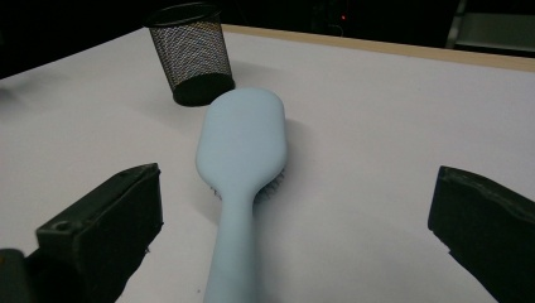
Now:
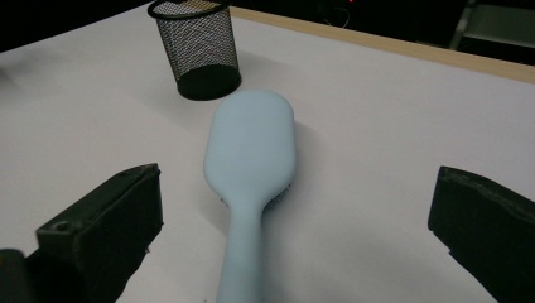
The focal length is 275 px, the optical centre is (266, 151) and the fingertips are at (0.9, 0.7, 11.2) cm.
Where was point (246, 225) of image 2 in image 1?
[237, 212]
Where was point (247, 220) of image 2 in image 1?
[238, 208]
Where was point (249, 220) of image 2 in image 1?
[240, 209]
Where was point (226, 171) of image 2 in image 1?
[217, 162]
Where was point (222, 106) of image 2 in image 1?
[214, 103]
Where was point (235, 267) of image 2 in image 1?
[226, 256]
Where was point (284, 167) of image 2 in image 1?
[275, 156]
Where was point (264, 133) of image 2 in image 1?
[254, 124]
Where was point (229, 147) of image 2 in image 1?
[219, 139]
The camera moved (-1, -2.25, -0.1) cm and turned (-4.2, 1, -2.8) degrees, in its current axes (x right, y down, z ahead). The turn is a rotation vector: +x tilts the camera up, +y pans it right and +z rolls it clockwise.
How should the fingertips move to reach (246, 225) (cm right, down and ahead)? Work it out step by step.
In image 1: (237, 212)
Lens distortion: small
With the camera's turn undone = (237, 212) rotated by (4.2, -1, 2.8) degrees = (230, 190)
Parallax in y = 190 - 225 = -35 px
Pixels from centre = 190 - 151 = 39 px
Depth = (focal length * move down - pixels from centre * move ahead) / parallax = (275 * (-2.25) - 39 * (-0.1)) / (-35) = (-618.75 - (-3.9)) / (-35) = -614.85 / (-35) = 17.6 cm
Right of the camera = (x - centre x) * depth / focal length = (246 - 266) * 17.6 / 275 = -1.3 cm
Down from the camera = (y - centre y) * depth / focal length = (225 - 151) * 17.6 / 275 = 4.7 cm
Offset = (right, down, depth) - fingertips = (-1.3, 4.7, 17.6) - (0.9, 0.7, 11.2) = (-2.2, 4.0, 6.4) cm
Is that point where the fingertips would close? no
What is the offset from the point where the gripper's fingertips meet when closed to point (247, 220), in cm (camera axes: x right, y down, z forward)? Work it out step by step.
In image 1: (238, 208)
Lens distortion: small
With the camera's turn undone = (238, 208) rotated by (4.2, -1, 2.8) degrees = (231, 186)
Parallax in y = 186 - 220 = -34 px
Pixels from centre = 186 - 151 = 35 px
Depth = (focal length * move down - pixels from centre * move ahead) / parallax = (275 * (-2.25) - 35 * (-0.1)) / (-34) = (-618.75 - (-3.5)) / (-34) = -615.25 / (-34) = 18.1 cm
Right of the camera = (x - centre x) * depth / focal length = (247 - 266) * 18.1 / 275 = -1.3 cm
Down from the camera = (y - centre y) * depth / focal length = (220 - 151) * 18.1 / 275 = 4.5 cm
Offset = (right, down, depth) - fingertips = (-1.3, 4.5, 18.1) - (0.9, 0.7, 11.2) = (-2.2, 3.8, 6.9) cm
Is that point where the fingertips would close? no
